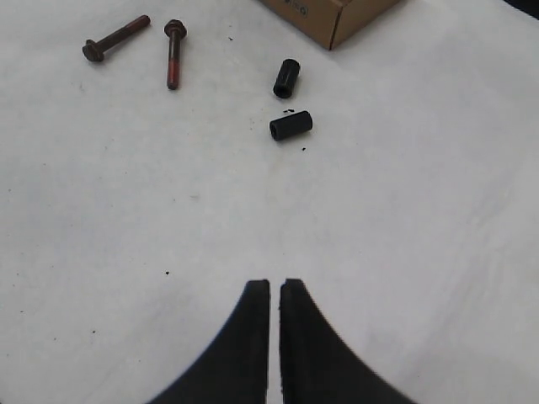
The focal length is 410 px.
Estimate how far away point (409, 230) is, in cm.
32.9
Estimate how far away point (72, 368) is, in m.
0.257
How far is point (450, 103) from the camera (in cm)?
40.1
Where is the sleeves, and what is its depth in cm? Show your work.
Position in the image: (286, 77)
Endpoints: (280, 98), (293, 59)
Span in pixels = sqrt((293 - 280)^2 + (98 - 59)^2) = 41 px
True span ≈ 3.9 cm
Depth = focal length * true span / span in pixels = 410 * 3.9 / 41 = 39.0 cm
